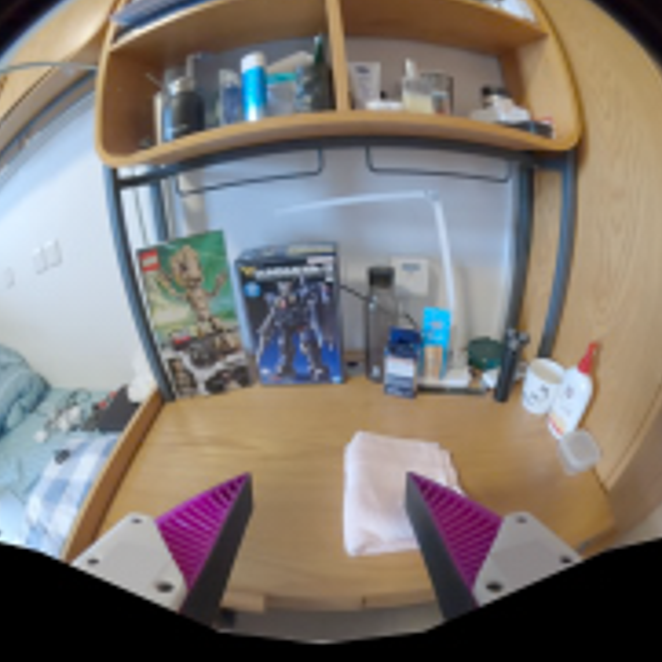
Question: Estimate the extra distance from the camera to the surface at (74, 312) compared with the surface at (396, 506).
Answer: 0.471 m

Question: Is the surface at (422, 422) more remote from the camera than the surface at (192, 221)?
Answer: No

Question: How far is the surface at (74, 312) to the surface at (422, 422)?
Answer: 1.148 m

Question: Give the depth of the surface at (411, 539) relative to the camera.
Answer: 0.363 m

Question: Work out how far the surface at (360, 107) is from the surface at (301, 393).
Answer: 0.584 m

